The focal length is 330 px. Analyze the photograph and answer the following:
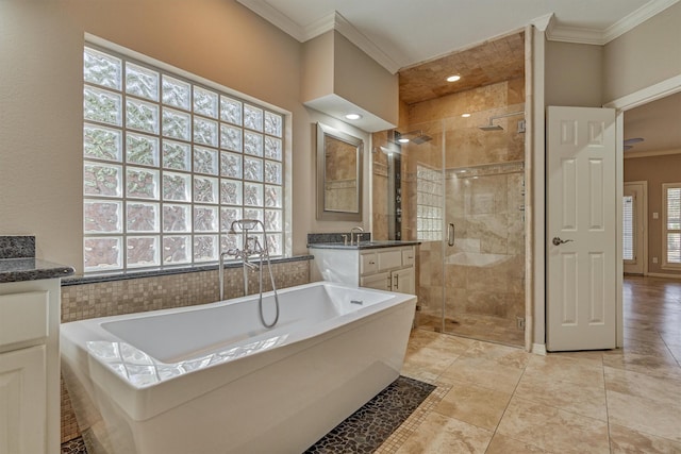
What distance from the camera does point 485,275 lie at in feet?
11.7

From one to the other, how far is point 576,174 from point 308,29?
2553mm

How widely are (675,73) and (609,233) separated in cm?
123

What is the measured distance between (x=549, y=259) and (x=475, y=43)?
6.75ft

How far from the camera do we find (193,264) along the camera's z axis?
218 centimetres

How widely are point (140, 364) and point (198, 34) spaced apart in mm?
2023

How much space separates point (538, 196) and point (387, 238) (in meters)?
1.64

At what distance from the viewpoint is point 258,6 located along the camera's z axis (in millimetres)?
2436

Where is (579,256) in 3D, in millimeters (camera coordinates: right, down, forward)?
(2006, 250, 2760)

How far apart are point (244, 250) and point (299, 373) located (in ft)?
3.38

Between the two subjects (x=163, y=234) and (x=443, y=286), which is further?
(x=443, y=286)

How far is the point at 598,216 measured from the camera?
9.05 feet

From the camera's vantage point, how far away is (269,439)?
129cm

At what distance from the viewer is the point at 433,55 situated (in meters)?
3.26

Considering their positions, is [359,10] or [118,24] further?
[359,10]

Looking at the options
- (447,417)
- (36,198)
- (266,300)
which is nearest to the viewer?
(36,198)

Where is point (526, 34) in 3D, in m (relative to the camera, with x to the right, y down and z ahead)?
(1.56, -1.62, 2.77)

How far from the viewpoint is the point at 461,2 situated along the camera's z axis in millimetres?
2498

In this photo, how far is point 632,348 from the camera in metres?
2.80

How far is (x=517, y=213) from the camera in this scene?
3.08 m

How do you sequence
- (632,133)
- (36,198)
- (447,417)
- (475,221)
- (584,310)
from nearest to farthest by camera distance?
(36,198) < (447,417) < (584,310) < (475,221) < (632,133)

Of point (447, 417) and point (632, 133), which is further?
point (632, 133)

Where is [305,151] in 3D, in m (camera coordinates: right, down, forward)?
(-0.31, -0.67, 2.93)
